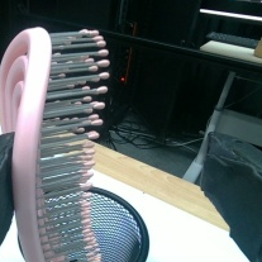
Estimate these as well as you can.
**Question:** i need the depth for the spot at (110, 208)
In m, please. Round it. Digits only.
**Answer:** 0.22

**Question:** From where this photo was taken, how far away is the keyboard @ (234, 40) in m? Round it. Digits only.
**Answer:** 1.33

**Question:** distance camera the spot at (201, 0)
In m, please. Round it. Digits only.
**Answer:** 1.40

